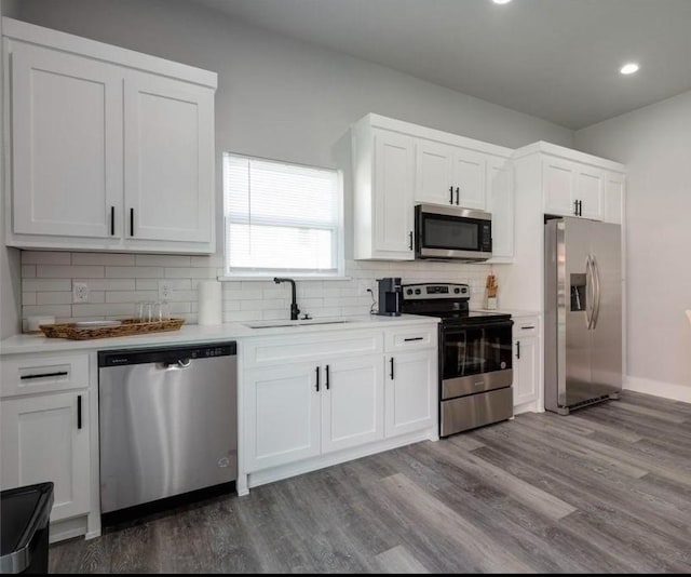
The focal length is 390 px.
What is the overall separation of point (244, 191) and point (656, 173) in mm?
4274

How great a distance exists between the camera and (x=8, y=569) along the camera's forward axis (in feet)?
3.33

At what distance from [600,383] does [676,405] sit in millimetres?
750

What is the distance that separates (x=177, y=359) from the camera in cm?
198

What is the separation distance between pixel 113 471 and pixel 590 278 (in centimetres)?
400

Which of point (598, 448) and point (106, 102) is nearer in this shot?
point (106, 102)

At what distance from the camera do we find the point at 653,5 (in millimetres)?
2646

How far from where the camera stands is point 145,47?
8.28 ft

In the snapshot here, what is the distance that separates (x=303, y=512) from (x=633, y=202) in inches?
182

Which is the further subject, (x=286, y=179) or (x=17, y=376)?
(x=286, y=179)

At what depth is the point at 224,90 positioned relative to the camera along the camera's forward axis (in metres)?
2.76

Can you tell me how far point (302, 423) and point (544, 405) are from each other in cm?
249

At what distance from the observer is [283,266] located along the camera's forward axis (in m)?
3.05

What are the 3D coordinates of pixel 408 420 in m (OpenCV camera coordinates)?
(0.46, 0.96, 2.82)

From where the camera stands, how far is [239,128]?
2.82 m

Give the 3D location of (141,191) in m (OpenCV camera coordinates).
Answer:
(-1.15, -0.54, 2.18)

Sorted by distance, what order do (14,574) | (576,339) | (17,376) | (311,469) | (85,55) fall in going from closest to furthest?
(14,574) → (17,376) → (85,55) → (311,469) → (576,339)

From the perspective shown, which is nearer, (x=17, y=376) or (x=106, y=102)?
(x=17, y=376)

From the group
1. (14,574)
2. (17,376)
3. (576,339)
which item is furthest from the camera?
(576,339)

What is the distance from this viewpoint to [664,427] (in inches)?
125

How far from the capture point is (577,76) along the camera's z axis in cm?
360

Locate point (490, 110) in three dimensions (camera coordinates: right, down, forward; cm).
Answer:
(156, -190, 416)

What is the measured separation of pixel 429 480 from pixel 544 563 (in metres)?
0.78
